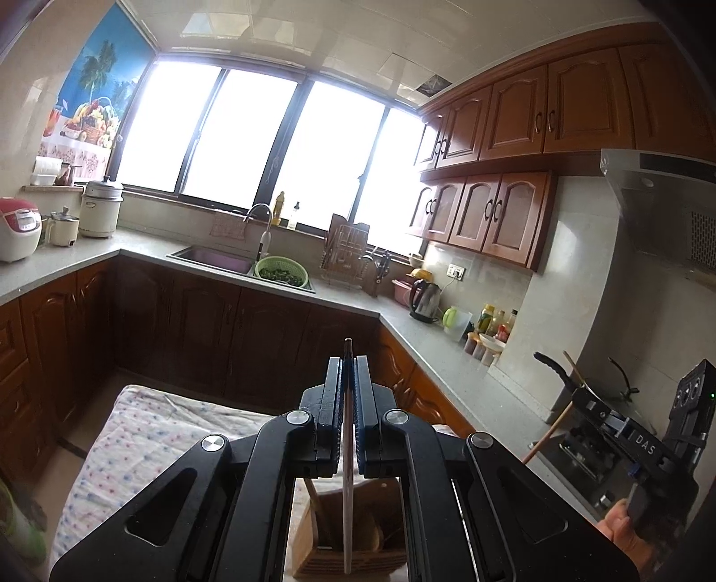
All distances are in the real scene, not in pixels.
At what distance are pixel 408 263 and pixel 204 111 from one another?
199.8 centimetres

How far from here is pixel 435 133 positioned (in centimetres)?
156.0

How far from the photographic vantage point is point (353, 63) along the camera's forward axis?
1.395 metres

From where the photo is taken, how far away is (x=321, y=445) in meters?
0.071

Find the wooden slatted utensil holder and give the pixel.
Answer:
(358, 551)

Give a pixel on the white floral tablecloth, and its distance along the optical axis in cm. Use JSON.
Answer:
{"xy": [148, 443], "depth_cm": 32.6}

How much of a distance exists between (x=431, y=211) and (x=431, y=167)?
286 mm

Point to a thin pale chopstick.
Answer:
(347, 493)

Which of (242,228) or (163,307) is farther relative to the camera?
(242,228)

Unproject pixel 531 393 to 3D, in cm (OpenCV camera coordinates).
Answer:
(67.6, 35.9, 78.4)

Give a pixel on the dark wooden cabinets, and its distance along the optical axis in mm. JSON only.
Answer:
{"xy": [215, 331], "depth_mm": 1285}

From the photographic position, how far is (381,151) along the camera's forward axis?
6.427 ft

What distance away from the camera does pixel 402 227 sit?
204.8 centimetres

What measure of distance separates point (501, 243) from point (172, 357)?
173.3 centimetres

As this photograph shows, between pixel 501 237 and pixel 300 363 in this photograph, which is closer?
pixel 501 237

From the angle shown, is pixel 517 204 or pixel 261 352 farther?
pixel 261 352

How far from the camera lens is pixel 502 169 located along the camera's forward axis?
105.5 cm

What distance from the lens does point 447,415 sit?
779 millimetres

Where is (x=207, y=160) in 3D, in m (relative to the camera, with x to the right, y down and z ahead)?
(-1.007, -0.988, 1.690)

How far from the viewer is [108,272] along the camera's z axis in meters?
0.991

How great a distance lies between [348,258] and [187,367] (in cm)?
116.3
